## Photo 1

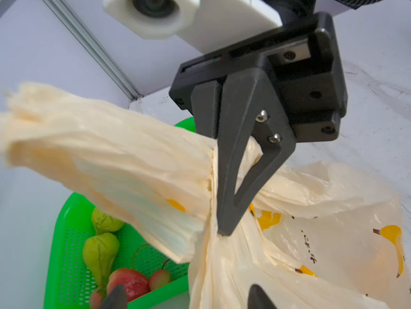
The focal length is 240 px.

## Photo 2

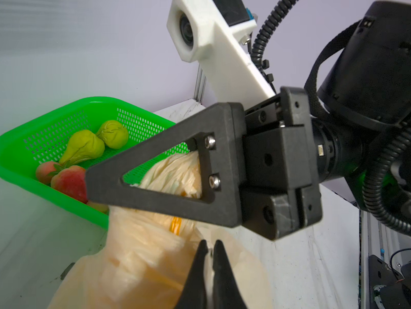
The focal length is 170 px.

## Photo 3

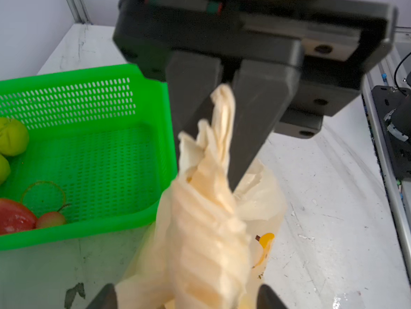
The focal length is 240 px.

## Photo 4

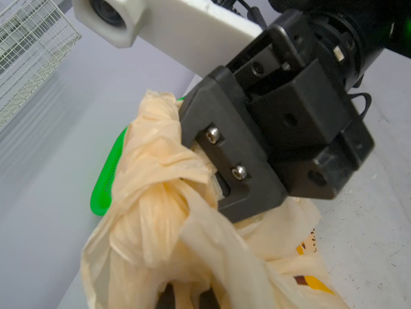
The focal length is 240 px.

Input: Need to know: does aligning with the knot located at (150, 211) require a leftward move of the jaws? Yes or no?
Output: yes
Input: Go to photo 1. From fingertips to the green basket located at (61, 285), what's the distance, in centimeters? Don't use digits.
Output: forty-two centimetres
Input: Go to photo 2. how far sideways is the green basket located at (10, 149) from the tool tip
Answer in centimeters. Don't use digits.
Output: left thirty-four centimetres
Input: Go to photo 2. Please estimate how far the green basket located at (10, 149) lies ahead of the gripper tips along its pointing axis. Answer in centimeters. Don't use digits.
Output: twenty-one centimetres
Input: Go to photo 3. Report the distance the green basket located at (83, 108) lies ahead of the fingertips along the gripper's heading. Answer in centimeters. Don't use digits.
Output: thirty-seven centimetres
